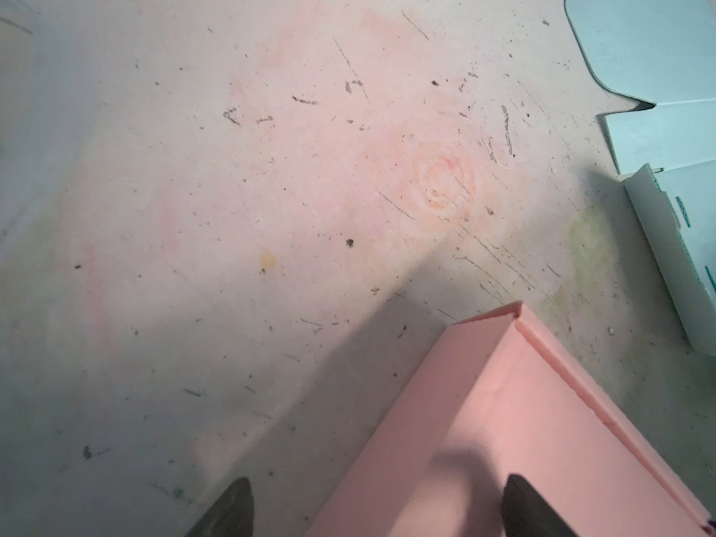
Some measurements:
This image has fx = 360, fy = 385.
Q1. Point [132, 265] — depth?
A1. The depth is 12.1 cm.

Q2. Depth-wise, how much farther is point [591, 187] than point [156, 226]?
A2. Something like 7.9 cm.

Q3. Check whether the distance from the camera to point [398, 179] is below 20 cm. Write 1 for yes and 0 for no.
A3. 1

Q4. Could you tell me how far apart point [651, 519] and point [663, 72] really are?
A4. It's about 28.4 cm.

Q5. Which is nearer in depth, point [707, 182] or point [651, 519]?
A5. Looks like point [651, 519].

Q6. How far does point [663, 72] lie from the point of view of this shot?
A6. Estimated at 25.5 cm.

